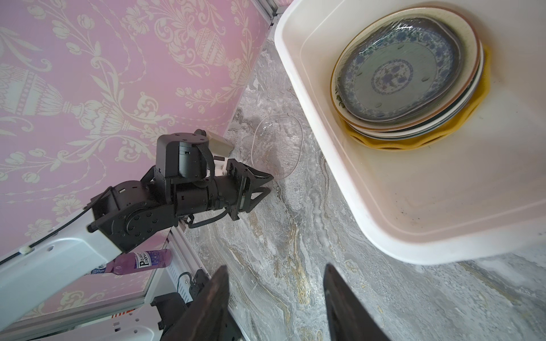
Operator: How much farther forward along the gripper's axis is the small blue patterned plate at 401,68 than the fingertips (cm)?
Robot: 25.8 cm
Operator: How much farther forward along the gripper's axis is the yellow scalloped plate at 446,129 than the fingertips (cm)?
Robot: 18.3 cm
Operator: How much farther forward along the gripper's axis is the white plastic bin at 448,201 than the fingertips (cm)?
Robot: 15.4 cm
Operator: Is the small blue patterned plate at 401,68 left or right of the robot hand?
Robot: right
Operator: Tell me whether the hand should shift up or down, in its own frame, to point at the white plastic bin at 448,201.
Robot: down
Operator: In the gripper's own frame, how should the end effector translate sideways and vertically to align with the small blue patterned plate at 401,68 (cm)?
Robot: 19.4 cm to the right; 8.1 cm up
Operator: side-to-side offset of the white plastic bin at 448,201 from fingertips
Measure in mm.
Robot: 245 mm to the right
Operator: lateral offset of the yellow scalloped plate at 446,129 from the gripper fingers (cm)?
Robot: 23.0 cm to the right
